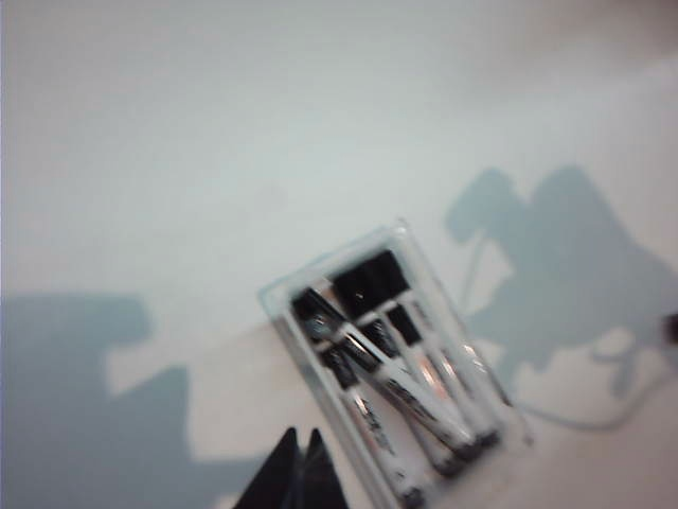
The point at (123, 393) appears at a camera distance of 26.5 centimetres.
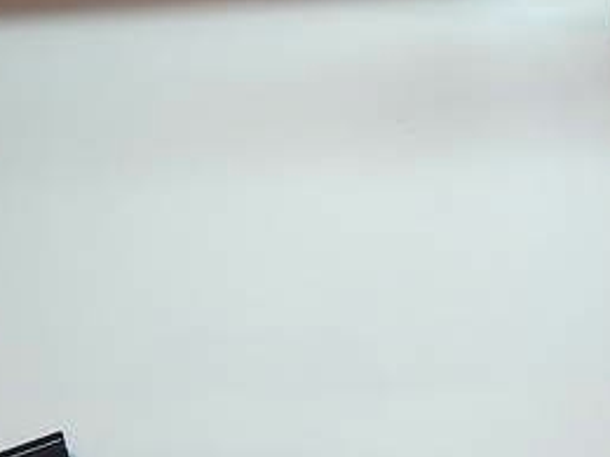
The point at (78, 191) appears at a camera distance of 49.9 centimetres.
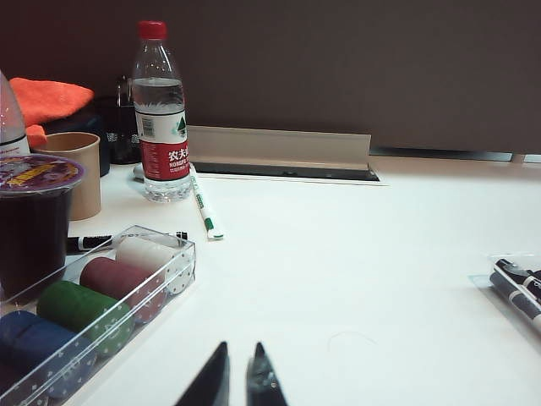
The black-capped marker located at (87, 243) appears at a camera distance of 41.2 centimetres.
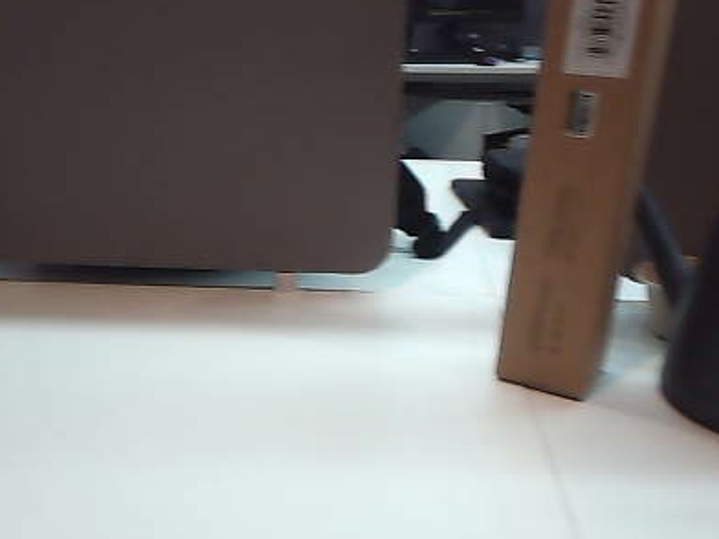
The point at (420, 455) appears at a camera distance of 51.5 centimetres.
